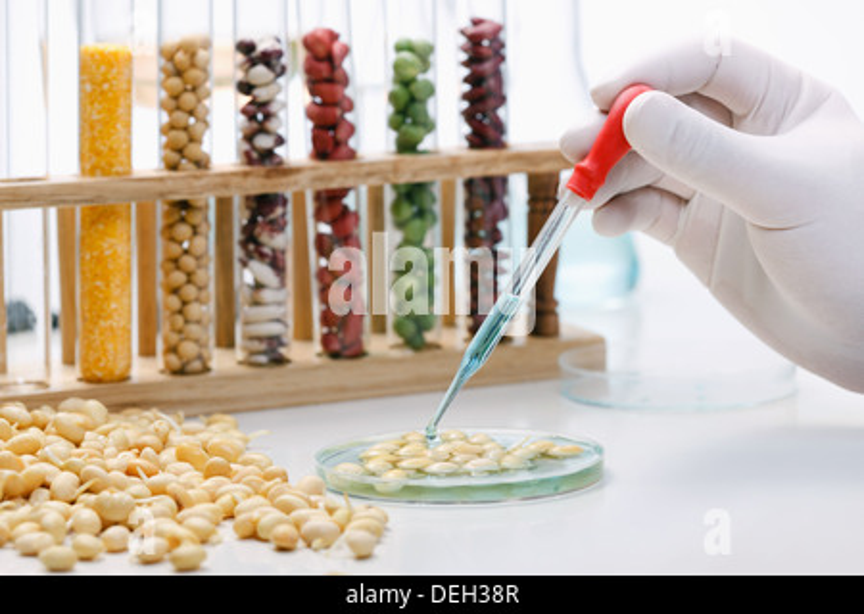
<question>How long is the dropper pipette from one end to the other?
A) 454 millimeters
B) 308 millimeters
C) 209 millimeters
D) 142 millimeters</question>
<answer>D</answer>
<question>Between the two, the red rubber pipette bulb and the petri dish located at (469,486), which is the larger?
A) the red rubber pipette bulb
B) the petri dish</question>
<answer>B</answer>
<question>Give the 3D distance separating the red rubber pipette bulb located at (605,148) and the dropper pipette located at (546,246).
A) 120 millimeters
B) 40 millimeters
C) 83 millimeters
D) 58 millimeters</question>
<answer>B</answer>
